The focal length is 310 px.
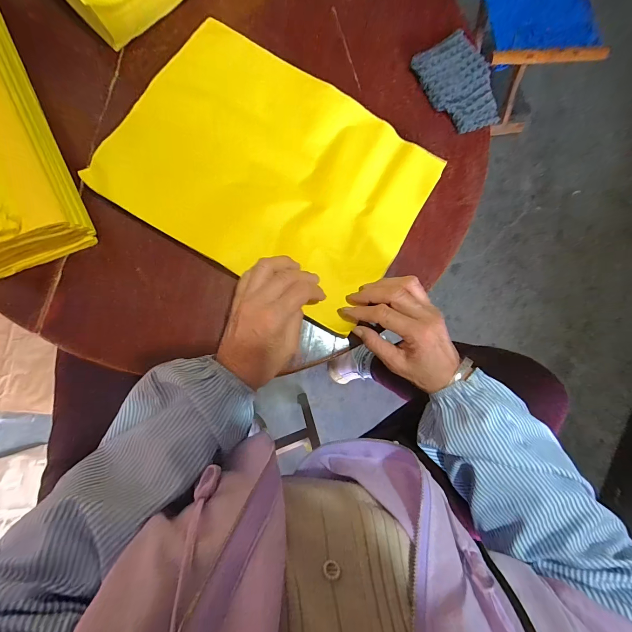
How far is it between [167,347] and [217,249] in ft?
0.435

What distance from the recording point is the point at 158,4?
38.6 centimetres

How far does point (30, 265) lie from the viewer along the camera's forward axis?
0.351m

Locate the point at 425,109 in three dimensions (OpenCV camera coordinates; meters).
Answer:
(0.153, -0.290, 0.438)

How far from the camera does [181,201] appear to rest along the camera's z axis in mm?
371

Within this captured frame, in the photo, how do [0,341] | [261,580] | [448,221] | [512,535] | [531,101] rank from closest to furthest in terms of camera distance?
1. [261,580]
2. [512,535]
3. [448,221]
4. [0,341]
5. [531,101]

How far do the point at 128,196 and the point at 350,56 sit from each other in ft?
1.184

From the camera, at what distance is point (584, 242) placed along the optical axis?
1.014 metres

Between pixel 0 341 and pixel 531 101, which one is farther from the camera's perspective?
pixel 531 101

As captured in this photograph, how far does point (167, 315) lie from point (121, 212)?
0.129m

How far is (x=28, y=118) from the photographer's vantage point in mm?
326

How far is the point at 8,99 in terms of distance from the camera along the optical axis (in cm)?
31.2

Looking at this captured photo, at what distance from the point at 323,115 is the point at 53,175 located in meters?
0.309

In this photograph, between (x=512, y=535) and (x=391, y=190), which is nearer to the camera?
(x=512, y=535)

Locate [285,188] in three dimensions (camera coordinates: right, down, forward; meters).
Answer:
(-0.037, -0.158, 0.388)

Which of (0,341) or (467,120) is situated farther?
(0,341)

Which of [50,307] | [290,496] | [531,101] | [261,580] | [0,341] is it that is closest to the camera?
[261,580]

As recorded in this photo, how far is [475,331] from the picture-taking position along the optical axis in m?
0.956

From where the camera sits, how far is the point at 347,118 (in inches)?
15.55

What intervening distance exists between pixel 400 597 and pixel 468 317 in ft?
2.917

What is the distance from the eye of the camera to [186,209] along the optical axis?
1.218ft

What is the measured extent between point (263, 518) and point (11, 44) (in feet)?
1.896

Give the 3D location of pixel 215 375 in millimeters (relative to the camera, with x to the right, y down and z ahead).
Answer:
(-95, 57, 295)
